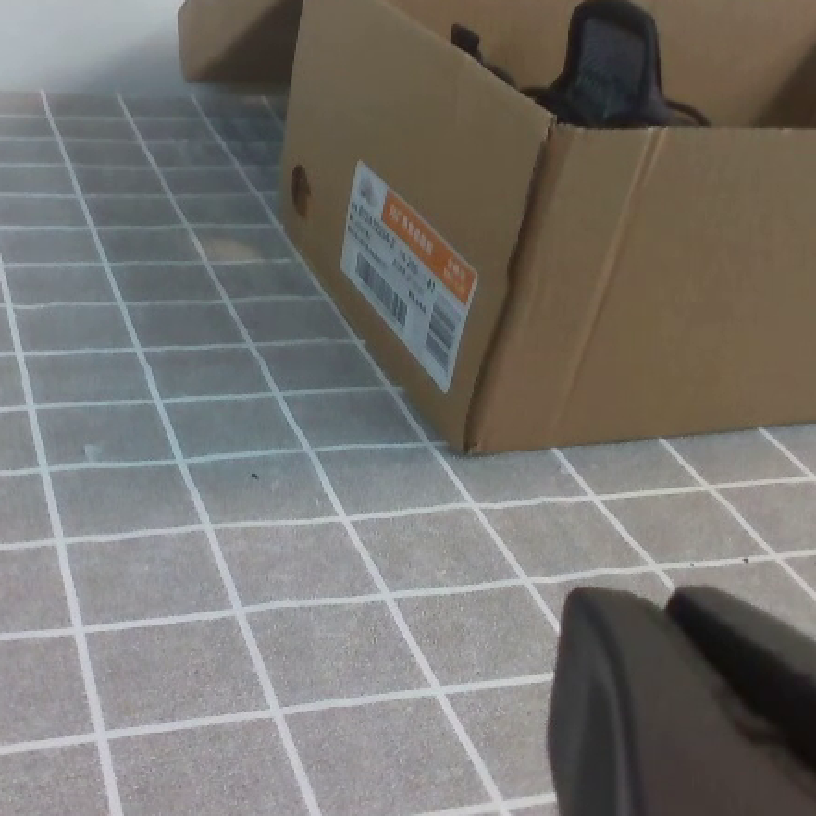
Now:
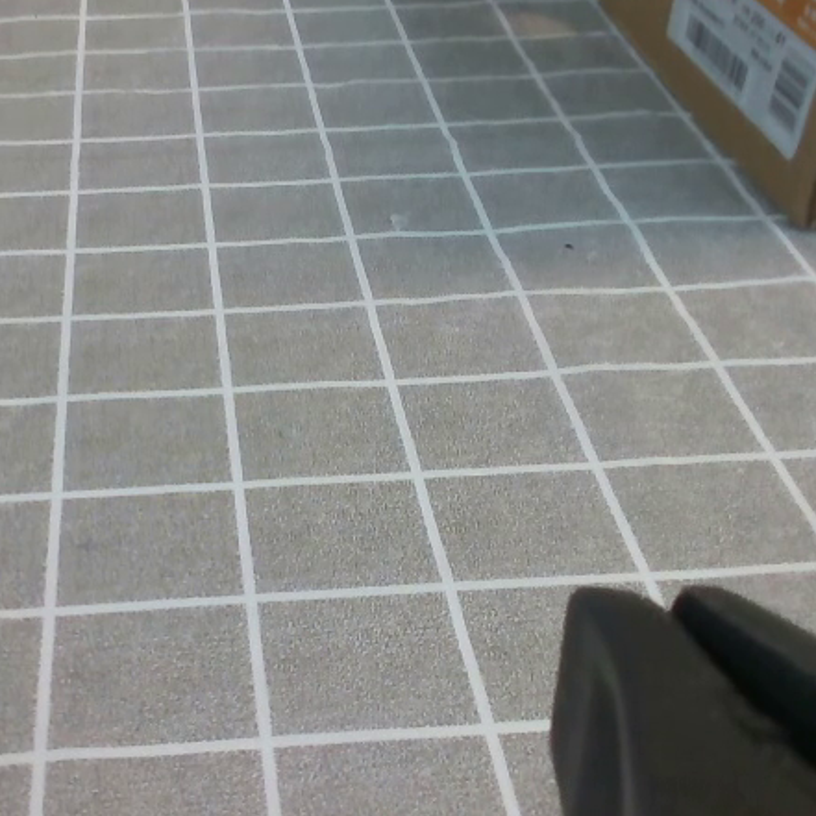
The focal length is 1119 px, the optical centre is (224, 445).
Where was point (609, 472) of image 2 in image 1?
[289, 719]
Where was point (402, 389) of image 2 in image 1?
[89, 637]
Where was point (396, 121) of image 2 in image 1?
[94, 345]
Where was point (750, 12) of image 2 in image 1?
[405, 258]
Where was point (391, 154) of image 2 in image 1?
[87, 380]
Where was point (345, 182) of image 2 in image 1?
[40, 409]
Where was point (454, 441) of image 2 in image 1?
[139, 693]
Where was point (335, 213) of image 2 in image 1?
[30, 443]
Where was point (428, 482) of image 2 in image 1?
[112, 743]
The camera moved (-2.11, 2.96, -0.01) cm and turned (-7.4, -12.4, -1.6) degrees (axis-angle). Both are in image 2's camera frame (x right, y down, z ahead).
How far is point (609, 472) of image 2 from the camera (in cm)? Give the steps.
Same point in image 1: (289, 719)
Lens distortion: small
With the camera's turn undone = (289, 719) rotated by (7.4, 12.4, 1.6) degrees = (529, 581)
Shift in y = 581 − 472 = 109 px
Pixels from centre = 581 − 445 = 136 px
Depth = (focal length × move down − pixels from centre × move ahead) / shift = (1119 × 2.96 − 136 × (-0.01)) / 109 = (3312.24 − (-1.36)) / 109 = 3313.6 / 109 = 30.4 cm
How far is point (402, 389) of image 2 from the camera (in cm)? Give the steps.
Same point in image 1: (89, 637)
Lens distortion: small
With the camera's turn undone = (89, 637) rotated by (7.4, 12.4, 1.6) degrees = (329, 489)
Shift in y = 489 − 389 = 100 px
Pixels from centre = 489 − 445 = 44 px
Depth = (focal length × move down − pixels from centre × move ahead) / shift = (1119 × 2.96 − 44 × (-0.01)) / 100 = (3312.24 − (-0.44)) / 100 = 3312.68 / 100 = 33.1 cm
